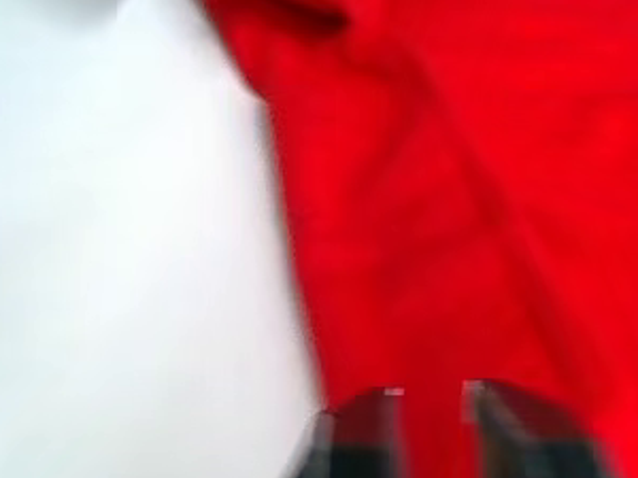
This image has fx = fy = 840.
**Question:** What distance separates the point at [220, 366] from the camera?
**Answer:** That's 17.0 centimetres.

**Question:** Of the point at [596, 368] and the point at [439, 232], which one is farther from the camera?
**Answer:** The point at [439, 232] is the farther one.

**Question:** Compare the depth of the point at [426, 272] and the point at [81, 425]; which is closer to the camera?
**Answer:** the point at [81, 425]

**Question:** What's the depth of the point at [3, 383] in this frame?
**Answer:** It's 17.0 centimetres away.

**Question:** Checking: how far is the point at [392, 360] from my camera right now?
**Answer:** It's 17.1 centimetres away.

